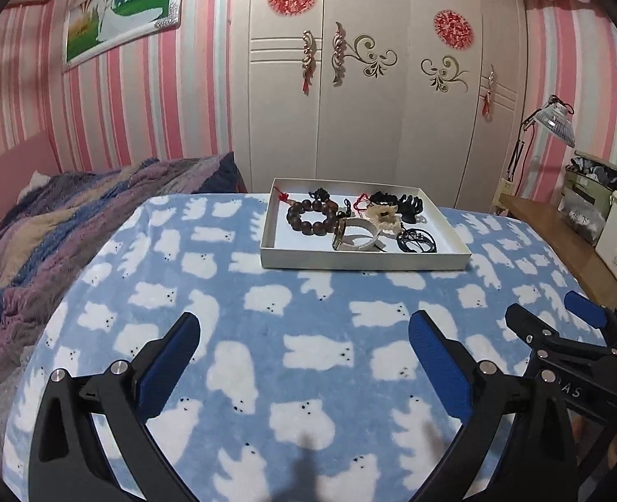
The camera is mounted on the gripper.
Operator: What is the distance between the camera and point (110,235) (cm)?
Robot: 71.8 cm
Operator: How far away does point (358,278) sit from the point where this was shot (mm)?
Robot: 346 mm
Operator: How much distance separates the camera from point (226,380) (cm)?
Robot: 21.8 cm
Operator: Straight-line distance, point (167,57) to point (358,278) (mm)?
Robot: 1933 mm
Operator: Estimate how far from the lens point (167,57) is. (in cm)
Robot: 118.0 cm
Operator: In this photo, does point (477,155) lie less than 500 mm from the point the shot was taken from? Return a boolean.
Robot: False
